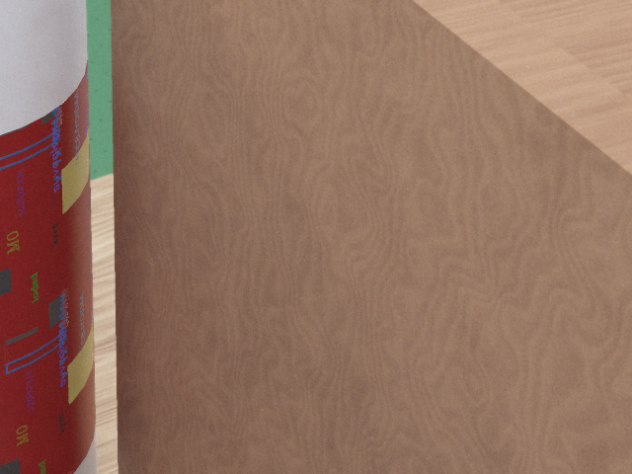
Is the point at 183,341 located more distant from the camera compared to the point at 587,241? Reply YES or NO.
YES.

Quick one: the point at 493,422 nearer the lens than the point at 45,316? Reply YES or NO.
YES.

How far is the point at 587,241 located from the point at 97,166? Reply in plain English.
About 67 inches, straight-line.

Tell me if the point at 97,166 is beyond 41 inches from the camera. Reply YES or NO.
YES.

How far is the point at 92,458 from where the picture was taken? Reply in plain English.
Approximately 22 inches.

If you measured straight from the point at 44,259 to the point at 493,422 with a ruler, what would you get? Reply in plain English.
Approximately 7 inches.

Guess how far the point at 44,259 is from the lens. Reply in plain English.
About 20 inches.

